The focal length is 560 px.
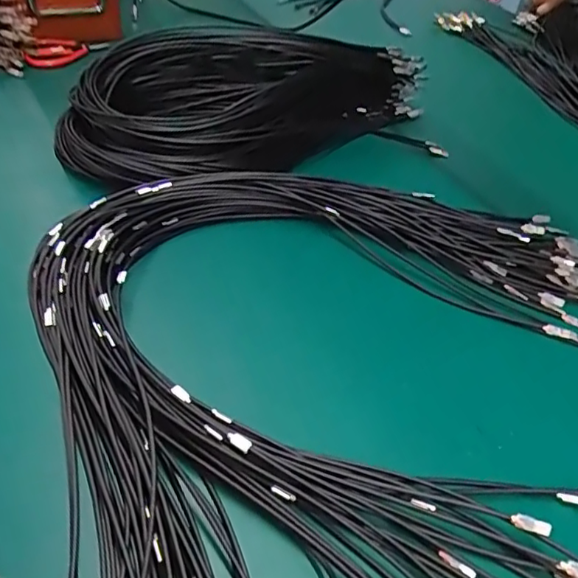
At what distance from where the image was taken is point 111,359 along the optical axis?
426 millimetres

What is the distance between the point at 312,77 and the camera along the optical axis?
663mm

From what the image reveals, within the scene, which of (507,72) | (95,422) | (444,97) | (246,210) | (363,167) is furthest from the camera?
(507,72)

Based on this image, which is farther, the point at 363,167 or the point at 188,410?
the point at 363,167

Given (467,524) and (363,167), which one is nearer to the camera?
(467,524)

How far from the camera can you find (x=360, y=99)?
74.9 centimetres

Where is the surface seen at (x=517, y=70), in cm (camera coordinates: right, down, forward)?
(38.3, -36.7, 94.5)

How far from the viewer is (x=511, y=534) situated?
0.360 meters

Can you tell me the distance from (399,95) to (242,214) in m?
0.340

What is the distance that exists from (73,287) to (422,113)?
1.819 feet

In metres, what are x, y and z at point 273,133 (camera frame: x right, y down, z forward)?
(-0.018, -0.178, 0.647)

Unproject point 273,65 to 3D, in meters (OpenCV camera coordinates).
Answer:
(-0.021, -0.295, 0.745)

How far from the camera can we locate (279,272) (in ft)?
1.819

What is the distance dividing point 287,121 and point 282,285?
21.9cm

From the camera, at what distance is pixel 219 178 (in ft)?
1.919

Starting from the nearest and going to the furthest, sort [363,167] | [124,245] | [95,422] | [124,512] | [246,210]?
[124,512] → [95,422] → [124,245] → [246,210] → [363,167]

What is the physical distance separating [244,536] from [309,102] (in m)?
0.494

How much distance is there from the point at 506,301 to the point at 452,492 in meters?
0.223

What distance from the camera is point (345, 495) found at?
376 millimetres

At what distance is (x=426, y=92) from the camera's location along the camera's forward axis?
31.80 inches

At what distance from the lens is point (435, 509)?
37.5 centimetres

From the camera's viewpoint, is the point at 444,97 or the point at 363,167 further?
the point at 444,97

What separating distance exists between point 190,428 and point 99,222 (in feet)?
0.778
